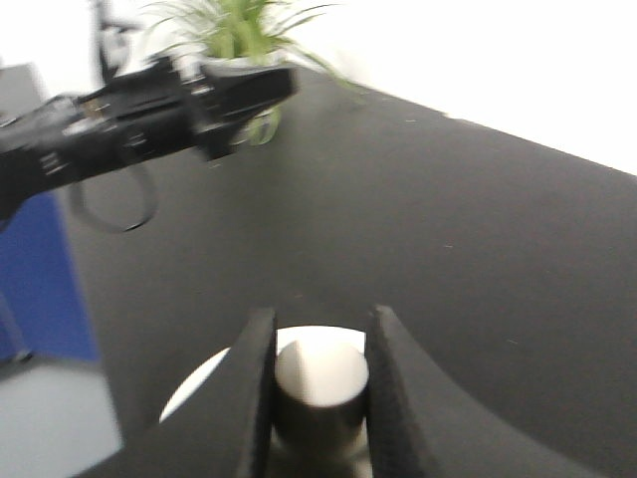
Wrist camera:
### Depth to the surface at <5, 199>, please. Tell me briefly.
Roughly 12.7 in.

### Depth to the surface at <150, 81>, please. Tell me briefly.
Roughly 13.5 in.

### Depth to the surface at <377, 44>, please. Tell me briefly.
Roughly 46.4 in.

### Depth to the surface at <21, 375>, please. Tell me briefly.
Roughly 59.9 in.

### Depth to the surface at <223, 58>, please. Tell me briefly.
Roughly 39.0 in.

